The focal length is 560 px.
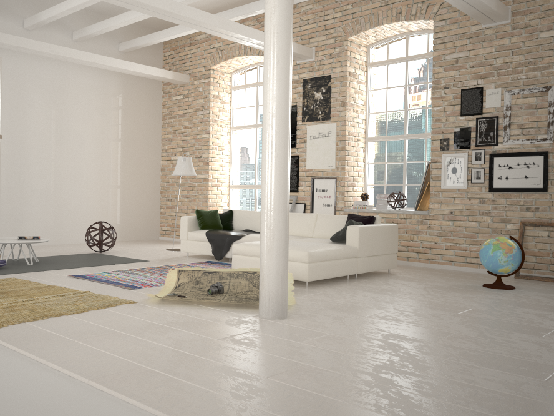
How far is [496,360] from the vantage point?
150 inches

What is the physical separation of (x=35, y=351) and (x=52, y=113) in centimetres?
801

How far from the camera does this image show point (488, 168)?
8354 millimetres

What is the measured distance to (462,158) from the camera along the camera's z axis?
856cm

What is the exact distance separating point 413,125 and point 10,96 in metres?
7.16

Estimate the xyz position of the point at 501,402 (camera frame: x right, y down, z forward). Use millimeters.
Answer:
(1107, 974, 3014)

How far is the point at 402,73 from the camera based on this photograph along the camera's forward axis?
9.86m

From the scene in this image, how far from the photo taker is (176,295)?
5.48 meters

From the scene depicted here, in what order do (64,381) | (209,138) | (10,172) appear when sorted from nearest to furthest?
(64,381) < (10,172) < (209,138)

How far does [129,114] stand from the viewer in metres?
11.8

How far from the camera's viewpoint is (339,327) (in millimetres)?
4500

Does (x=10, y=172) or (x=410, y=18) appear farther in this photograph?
(x=10, y=172)

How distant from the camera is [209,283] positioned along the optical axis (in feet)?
19.6

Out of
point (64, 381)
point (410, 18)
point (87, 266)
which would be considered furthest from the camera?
point (410, 18)

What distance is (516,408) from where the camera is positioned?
2940 mm

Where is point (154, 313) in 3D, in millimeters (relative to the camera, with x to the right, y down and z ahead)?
(-1044, 901, 4668)

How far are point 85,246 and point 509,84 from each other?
755cm

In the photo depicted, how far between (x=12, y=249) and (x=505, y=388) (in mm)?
6287

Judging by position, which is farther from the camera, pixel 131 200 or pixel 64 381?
pixel 131 200

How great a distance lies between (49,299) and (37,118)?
20.3 ft

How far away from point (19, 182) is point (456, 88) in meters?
7.58

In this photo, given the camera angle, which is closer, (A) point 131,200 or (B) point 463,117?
(B) point 463,117

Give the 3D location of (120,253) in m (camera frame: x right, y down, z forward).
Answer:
(-2.67, 0.79, 9.23)
